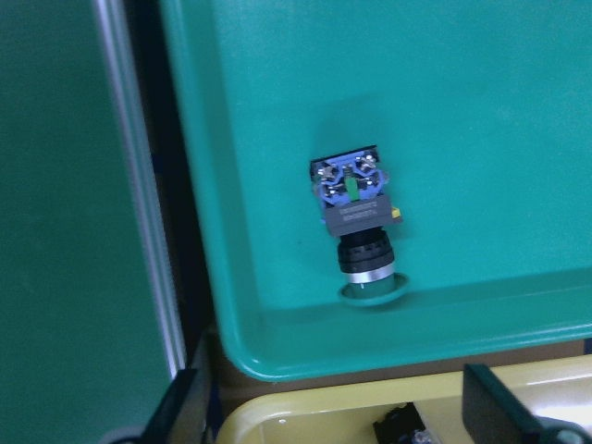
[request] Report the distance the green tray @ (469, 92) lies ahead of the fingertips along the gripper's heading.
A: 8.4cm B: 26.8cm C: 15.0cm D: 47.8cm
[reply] A
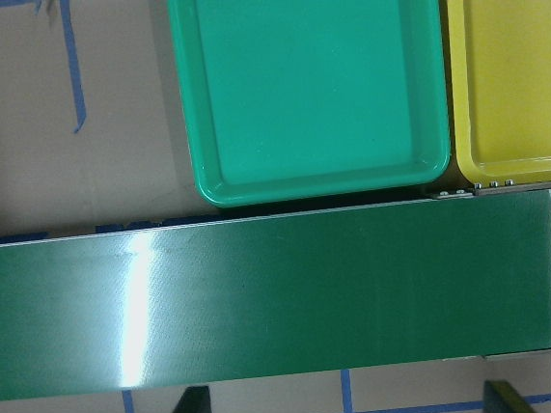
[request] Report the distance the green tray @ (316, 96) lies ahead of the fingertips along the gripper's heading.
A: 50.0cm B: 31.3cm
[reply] B
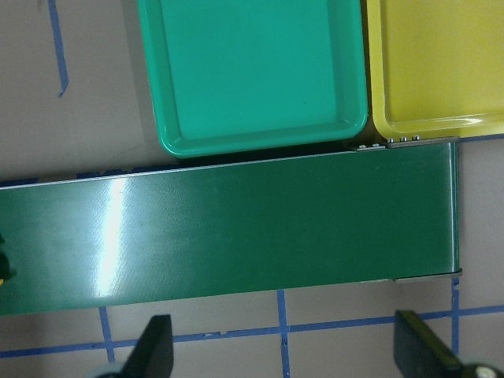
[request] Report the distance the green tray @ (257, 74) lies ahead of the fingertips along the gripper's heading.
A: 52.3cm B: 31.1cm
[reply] B
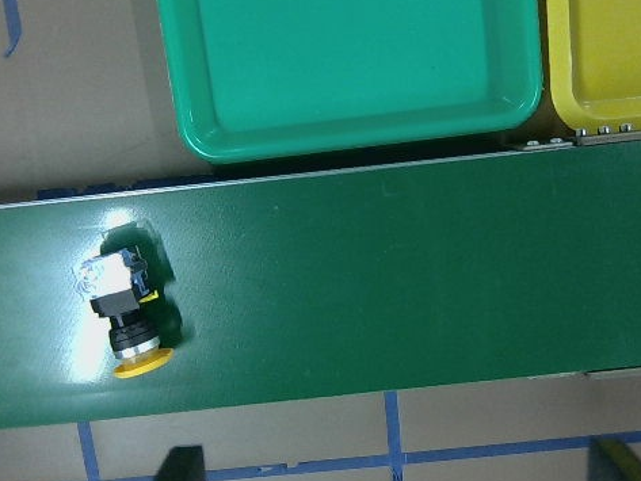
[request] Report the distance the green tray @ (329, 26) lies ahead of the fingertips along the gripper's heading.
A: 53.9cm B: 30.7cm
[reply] B
